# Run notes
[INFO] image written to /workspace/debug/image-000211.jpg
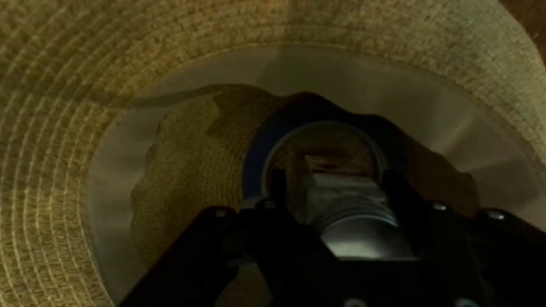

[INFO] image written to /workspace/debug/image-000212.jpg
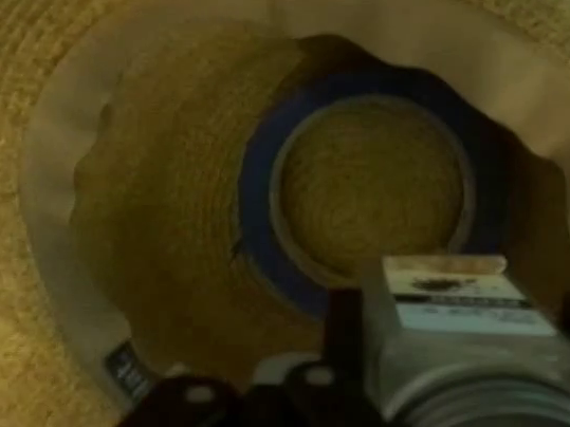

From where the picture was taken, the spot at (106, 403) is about 0.242 meters away.
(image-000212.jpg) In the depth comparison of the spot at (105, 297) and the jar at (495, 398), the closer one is the jar at (495, 398).
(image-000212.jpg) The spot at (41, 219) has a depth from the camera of 0.249 meters.
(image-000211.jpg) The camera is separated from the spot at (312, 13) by 0.116 meters.
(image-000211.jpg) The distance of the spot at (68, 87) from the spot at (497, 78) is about 0.161 meters.
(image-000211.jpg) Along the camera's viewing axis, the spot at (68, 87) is 0.111 meters out.
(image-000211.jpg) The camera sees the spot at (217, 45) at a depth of 0.123 meters.
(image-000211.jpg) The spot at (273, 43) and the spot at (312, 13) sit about 0.018 meters from each other.
